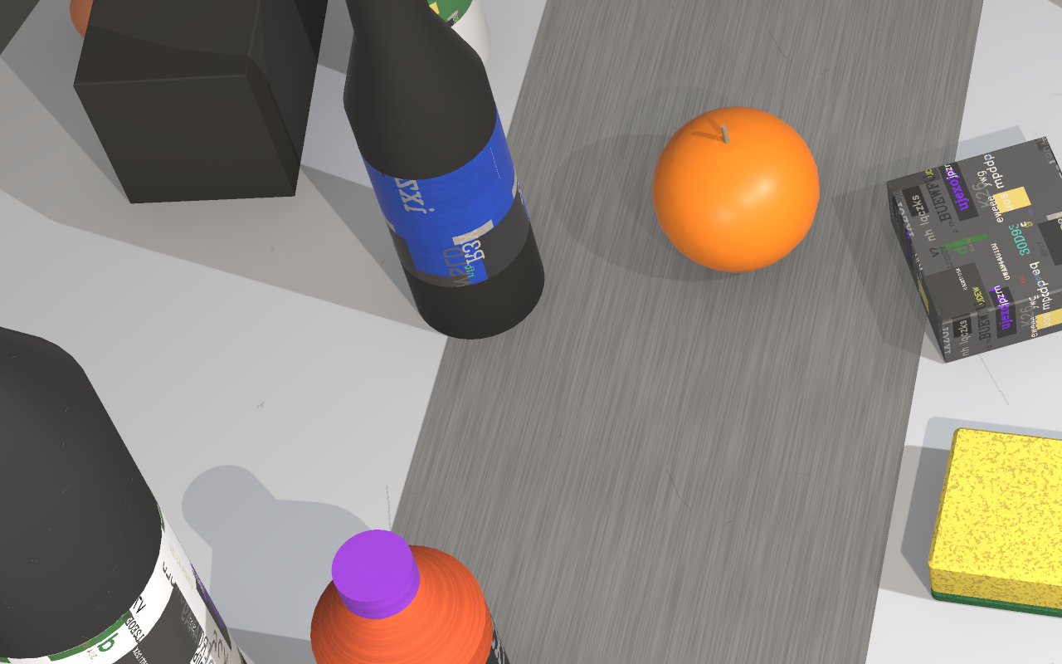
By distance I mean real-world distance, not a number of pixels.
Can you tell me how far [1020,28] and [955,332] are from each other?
0.19 metres

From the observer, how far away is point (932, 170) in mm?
1159

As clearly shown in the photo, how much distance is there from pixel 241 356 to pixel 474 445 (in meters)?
0.12

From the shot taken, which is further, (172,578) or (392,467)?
(392,467)

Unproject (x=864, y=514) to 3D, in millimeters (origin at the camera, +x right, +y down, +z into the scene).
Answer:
(137, 75, 1101)

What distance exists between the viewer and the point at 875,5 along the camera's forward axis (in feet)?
4.13

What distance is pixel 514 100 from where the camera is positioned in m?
1.26

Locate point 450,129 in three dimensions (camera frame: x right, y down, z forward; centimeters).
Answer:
(-3.3, -8.2, 107.7)

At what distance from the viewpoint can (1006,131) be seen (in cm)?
120.2

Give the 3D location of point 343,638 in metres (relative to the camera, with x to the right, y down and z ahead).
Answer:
(-0.069, 0.112, 0.979)

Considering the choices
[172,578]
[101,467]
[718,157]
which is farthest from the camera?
[718,157]

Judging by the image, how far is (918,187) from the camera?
115.5cm

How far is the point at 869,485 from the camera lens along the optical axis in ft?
3.64

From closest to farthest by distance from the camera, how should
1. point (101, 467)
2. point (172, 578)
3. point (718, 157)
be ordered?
point (101, 467)
point (172, 578)
point (718, 157)

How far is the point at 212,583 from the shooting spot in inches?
44.85

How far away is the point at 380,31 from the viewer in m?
1.04

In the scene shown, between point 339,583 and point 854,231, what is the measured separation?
13.26 inches

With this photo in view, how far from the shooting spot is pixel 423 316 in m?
1.20

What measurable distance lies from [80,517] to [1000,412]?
40.9cm

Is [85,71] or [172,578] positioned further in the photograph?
[85,71]

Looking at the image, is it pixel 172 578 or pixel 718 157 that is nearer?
pixel 172 578

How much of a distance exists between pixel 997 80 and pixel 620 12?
0.611 ft

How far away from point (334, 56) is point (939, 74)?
29.4 centimetres
